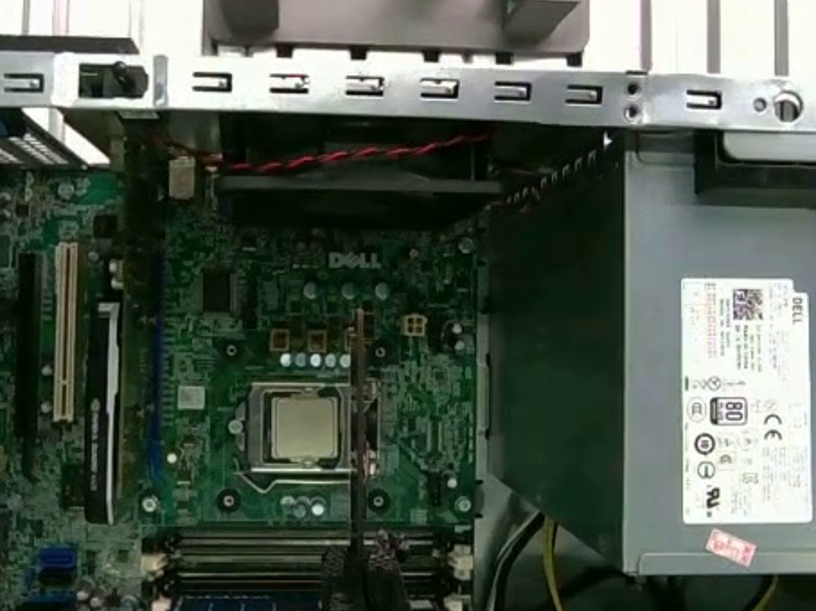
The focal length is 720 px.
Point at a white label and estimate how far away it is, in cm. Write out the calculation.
Position in the image: (746, 473)
Edge pixels: (744, 278), (747, 521)
Span in pixels = sqrt((747 - 744)^2 + (521 - 278)^2) = 243 px
Actual span: about 7.7 cm
Distance = focal length * actual span / span in pixels = 720 * 7.7 / 243 = 22.8 cm
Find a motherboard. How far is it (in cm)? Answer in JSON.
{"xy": [171, 410], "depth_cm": 35.7}
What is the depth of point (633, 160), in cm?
22.7
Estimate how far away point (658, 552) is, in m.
0.223
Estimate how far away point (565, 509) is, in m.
0.269
